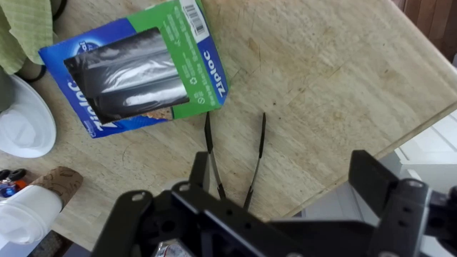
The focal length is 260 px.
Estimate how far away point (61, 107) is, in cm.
44.6
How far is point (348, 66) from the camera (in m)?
0.338
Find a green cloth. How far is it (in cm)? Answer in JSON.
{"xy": [26, 14], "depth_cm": 33.2}
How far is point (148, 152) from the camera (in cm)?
46.7
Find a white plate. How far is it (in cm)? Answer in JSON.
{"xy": [29, 101], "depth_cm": 42.7}
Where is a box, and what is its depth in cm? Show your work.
Location: (137, 70)
Edge pixels: (65, 96), (215, 47)
Size in the image = √((215 - 65)² + (96 - 47)²) = 158 px
Real size ≈ 20.2 cm
Depth = focal length × real size / size in the image = 260 × 20.2 / 158 = 33.2 cm
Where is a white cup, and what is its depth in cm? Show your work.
Location: (30, 209)
Edge pixels: (31, 185), (31, 242)
Size in the image = 242 - 185 = 57 px
Real size ≈ 9.4 cm
Depth = focal length × real size / size in the image = 260 × 9.4 / 57 = 42.9 cm
